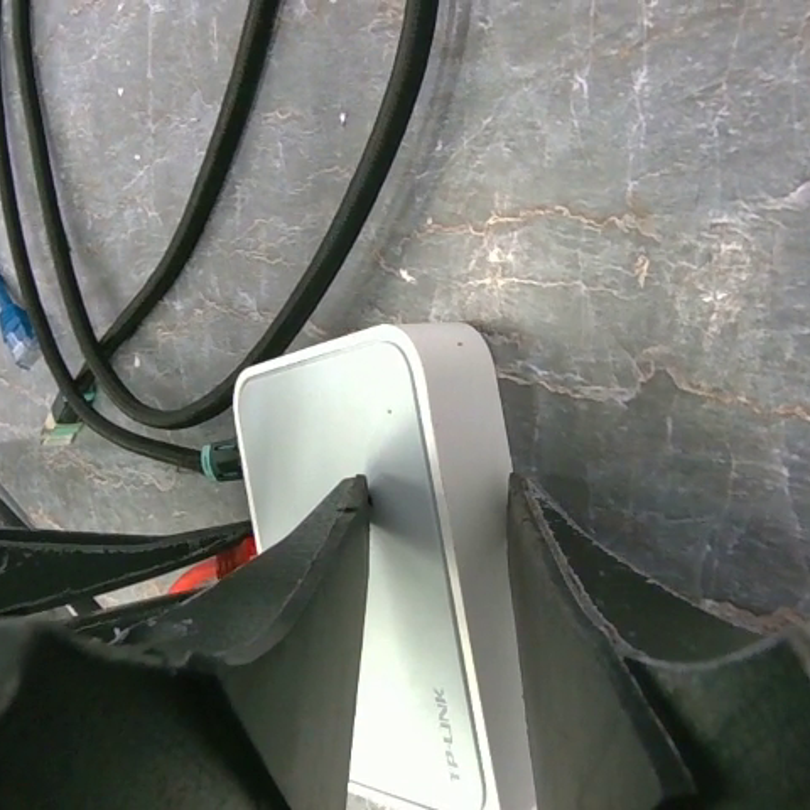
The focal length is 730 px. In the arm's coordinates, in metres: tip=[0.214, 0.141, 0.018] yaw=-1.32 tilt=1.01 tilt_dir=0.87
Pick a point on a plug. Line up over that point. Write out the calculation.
Plug: at (19, 338)
Where the gripper would land: (439, 491)
Gap right in the image ≈ -0.267 m
Gap up in the image ≈ 0.028 m
Image right, in the arm's axes = (cos(yaw), sin(yaw)) = (cos(-1.32), sin(-1.32)) = (0.248, -0.969)
Image up, in the arm's axes = (-sin(yaw), cos(yaw)) = (0.969, 0.248)
Move = gap right * image right + gap up * image up = -0.267 * (0.248, -0.969) + 0.028 * (0.969, 0.248) = (-0.039, 0.266) m
New position = tip + move = (0.214, 0.141) + (-0.039, 0.266) = (0.175, 0.407) m
Distance to move = sqrt((-0.039)^2 + 0.266^2) = 0.269 m
Lined up before the move (within 0.02 m)? 0.269 >= 0.02, so no
